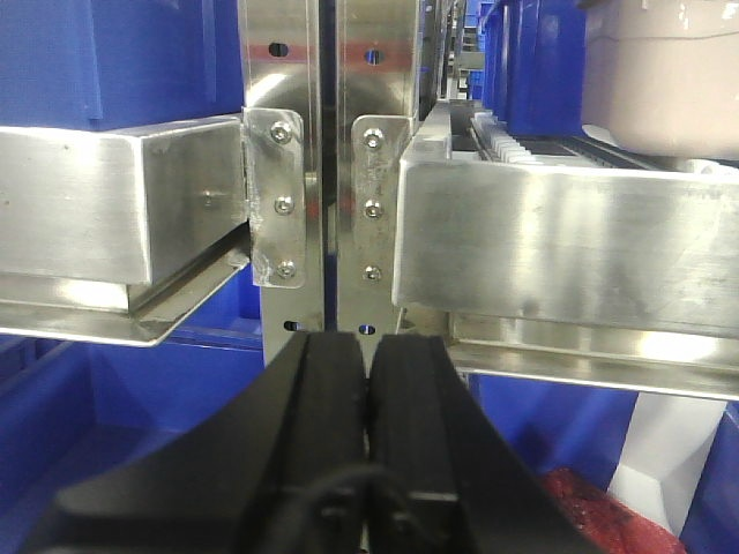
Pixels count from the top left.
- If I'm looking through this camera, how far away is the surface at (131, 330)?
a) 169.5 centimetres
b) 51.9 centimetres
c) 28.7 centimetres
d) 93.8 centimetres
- c)
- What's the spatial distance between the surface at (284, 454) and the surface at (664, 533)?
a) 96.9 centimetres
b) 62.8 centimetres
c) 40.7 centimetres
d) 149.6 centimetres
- a)
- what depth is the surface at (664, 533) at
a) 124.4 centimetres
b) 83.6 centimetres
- b)
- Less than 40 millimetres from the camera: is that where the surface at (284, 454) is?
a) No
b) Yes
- a)
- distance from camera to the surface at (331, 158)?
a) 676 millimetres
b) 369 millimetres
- b)
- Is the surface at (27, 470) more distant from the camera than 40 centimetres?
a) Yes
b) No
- a)
